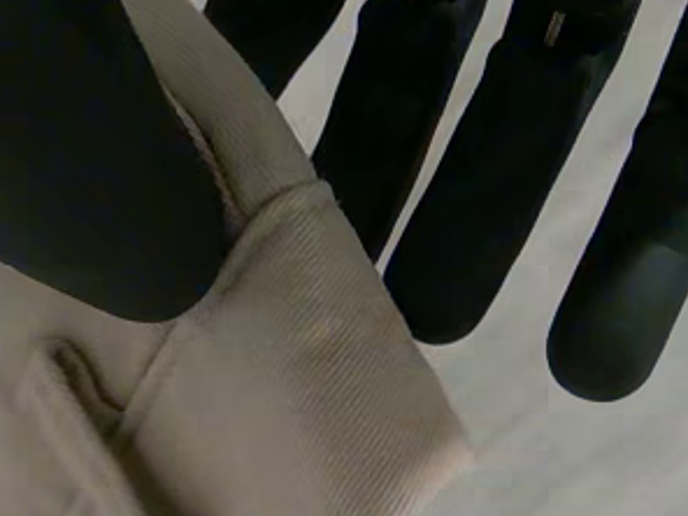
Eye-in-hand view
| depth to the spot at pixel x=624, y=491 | 0.474 m |
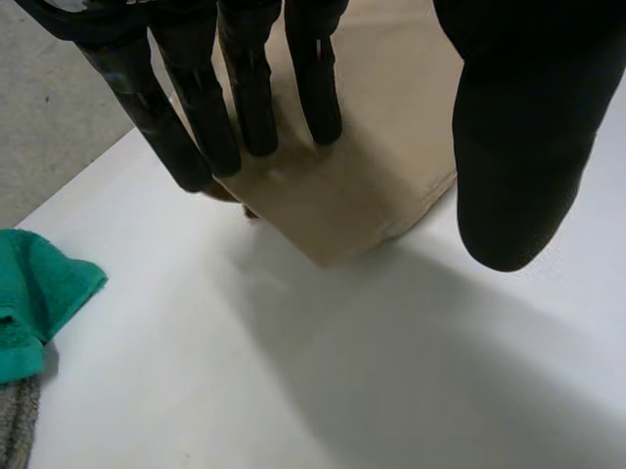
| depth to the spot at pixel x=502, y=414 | 0.127 m |
